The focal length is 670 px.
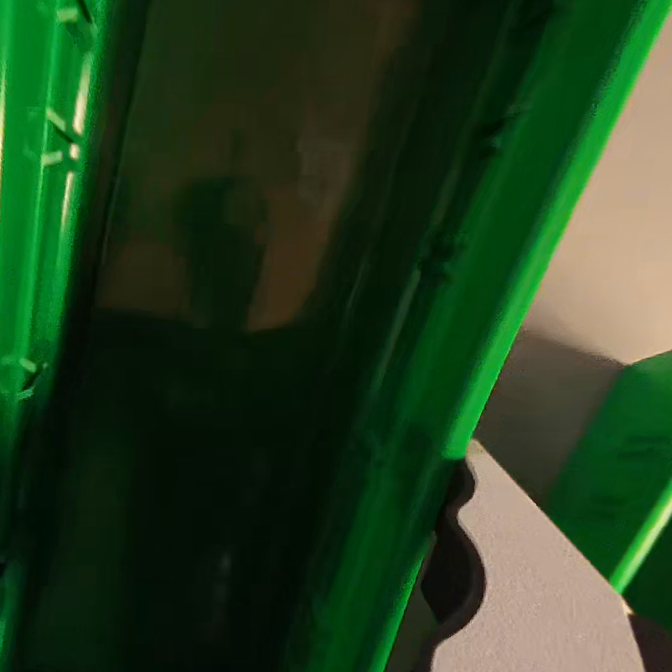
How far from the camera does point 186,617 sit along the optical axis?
7.74 inches

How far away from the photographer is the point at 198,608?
0.197 metres

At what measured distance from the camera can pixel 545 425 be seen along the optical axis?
31.2 centimetres

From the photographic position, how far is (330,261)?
0.198 metres

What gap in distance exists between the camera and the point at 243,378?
19.6cm

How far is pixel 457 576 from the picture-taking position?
0.099 meters

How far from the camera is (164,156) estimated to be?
18.8cm

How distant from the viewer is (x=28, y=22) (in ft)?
0.385
